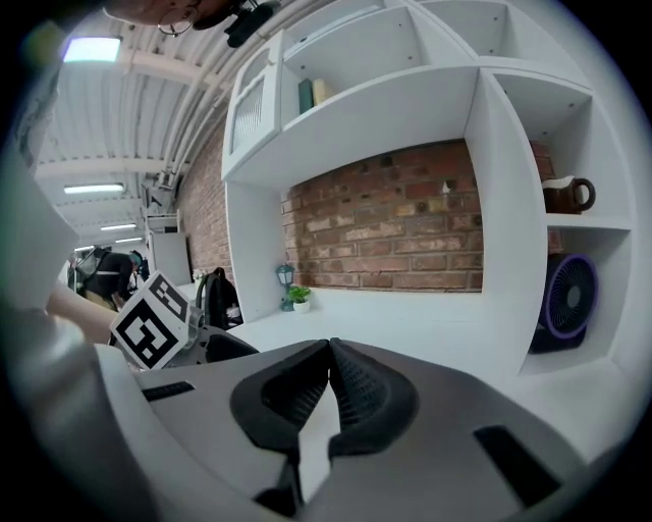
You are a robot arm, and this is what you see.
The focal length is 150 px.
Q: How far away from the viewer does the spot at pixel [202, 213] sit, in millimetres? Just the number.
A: 1472
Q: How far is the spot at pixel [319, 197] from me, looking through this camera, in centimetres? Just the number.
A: 63.1
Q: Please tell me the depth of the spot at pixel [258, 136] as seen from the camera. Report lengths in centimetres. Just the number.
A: 30.5
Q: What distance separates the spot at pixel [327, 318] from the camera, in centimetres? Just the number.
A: 51.4
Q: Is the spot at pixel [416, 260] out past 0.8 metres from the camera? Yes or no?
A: No
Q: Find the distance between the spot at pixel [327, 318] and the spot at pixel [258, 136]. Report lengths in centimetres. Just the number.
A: 58.2
